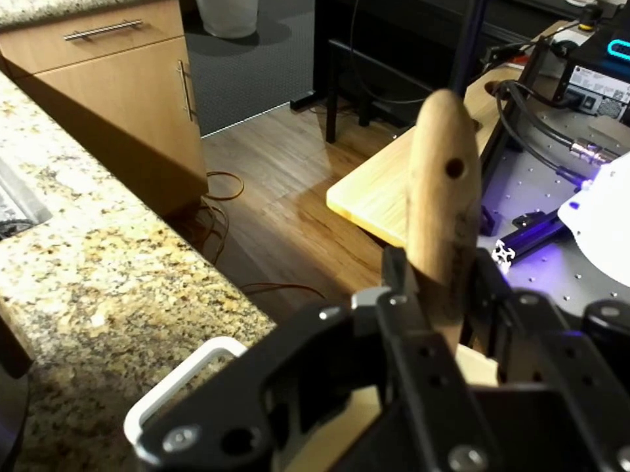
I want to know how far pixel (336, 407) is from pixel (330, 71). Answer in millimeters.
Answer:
2133 millimeters
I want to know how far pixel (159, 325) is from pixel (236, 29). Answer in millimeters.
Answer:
2801 millimeters
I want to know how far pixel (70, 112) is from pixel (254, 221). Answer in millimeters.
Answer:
744 millimeters
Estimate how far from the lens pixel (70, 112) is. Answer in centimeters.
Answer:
132.4 centimeters
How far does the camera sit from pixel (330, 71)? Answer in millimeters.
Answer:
2112 millimeters
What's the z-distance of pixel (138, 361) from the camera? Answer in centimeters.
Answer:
48.5 centimeters
